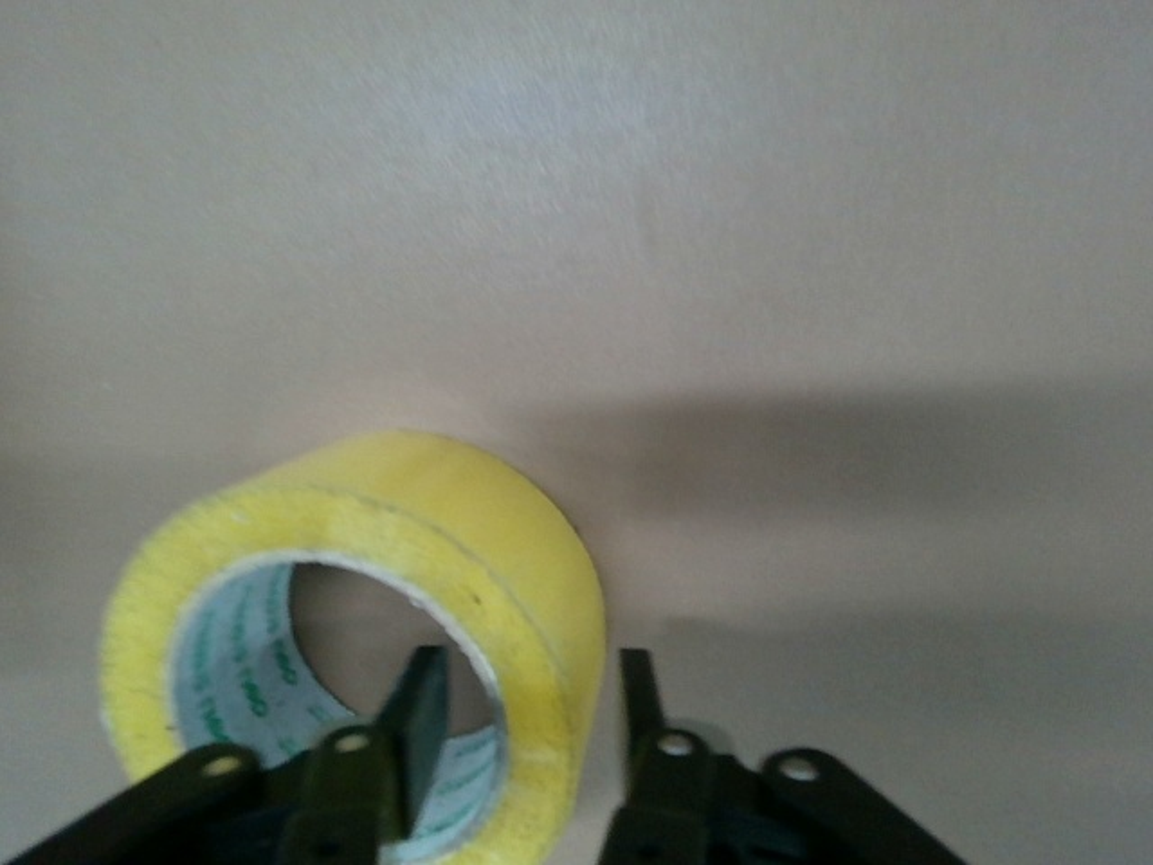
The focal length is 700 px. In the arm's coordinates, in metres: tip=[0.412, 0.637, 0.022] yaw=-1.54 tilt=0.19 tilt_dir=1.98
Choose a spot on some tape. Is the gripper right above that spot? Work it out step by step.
Tape: pixel (451, 496)
Going straight down, the gripper lands at: (535, 689)
Error right in the image: about -0.017 m
Error up in the image: about 0.048 m
Image right, in the arm's axes = (cos(yaw), sin(yaw)) = (cos(-1.54), sin(-1.54)) = (0.031, -1.000)
Image up, in the arm's axes = (-sin(yaw), cos(yaw)) = (1.000, 0.031)
Move = error right * image right + error up * image up = -0.017 * (0.031, -1.000) + 0.048 * (1.000, 0.031) = (0.047, 0.018) m
Goal = tip + move = (0.412, 0.637) + (0.047, 0.018) = (0.459, 0.655) m
Length of the move = sqrt(0.047^2 + 0.018^2) = 0.050 m
Lined up (within 0.02 m)? 0.050 >= 0.02, so no
